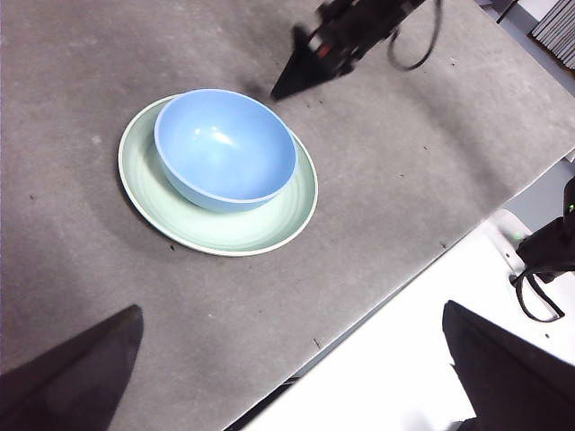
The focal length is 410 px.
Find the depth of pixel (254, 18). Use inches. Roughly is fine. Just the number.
24
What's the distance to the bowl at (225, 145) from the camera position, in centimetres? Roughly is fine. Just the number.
44
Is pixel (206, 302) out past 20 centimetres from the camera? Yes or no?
yes
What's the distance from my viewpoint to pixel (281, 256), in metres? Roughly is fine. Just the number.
0.41
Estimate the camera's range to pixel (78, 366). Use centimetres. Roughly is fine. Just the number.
9
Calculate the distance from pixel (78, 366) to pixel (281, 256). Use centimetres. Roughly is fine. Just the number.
32
